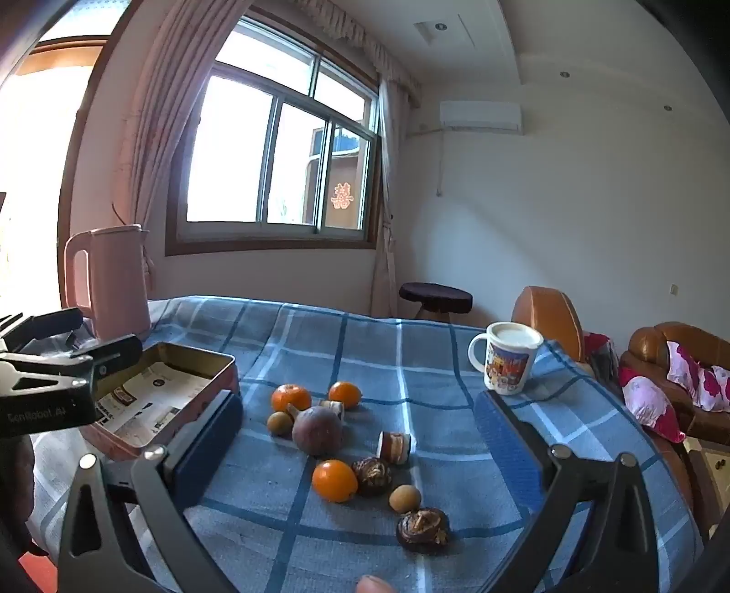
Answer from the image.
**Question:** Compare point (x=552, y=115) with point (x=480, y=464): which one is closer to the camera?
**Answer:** point (x=480, y=464)

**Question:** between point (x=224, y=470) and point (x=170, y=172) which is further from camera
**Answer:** point (x=170, y=172)

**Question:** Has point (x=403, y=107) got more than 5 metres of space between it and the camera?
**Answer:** No

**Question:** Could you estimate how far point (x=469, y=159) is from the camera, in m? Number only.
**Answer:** 2.20

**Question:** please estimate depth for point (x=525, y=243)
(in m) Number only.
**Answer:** 2.09

